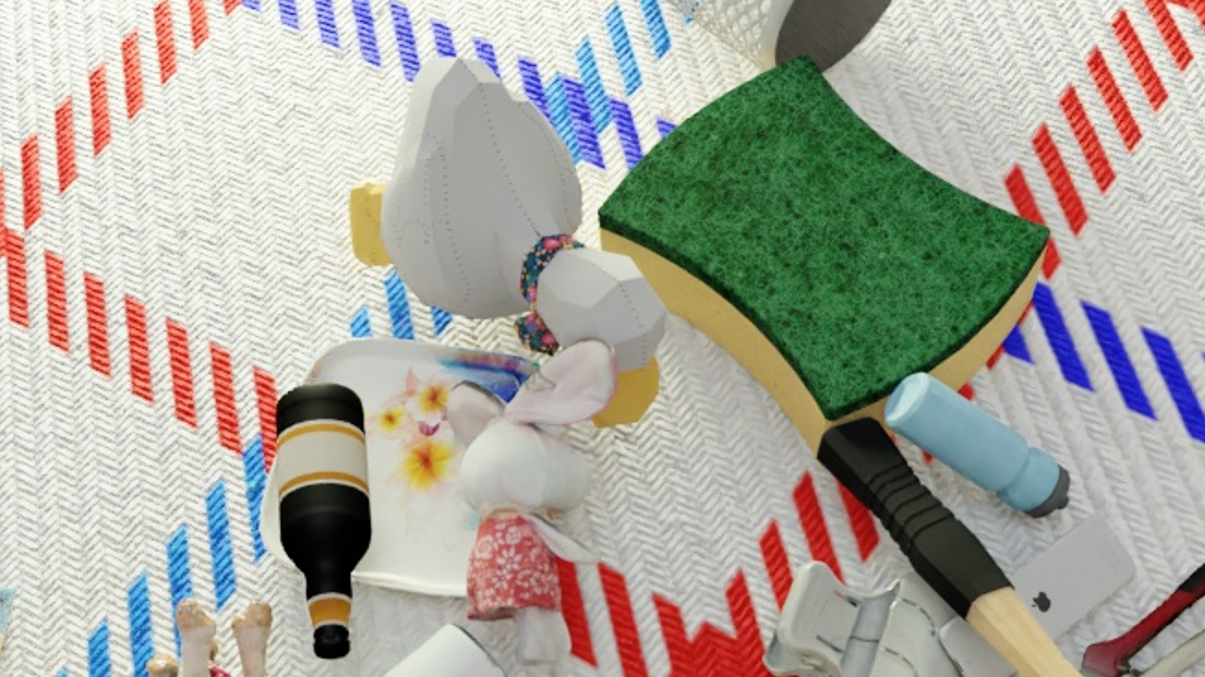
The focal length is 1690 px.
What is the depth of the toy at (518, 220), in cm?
111.3
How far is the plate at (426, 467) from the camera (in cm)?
113.7
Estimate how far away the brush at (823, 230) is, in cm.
113.7
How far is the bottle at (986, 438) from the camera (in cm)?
104.0
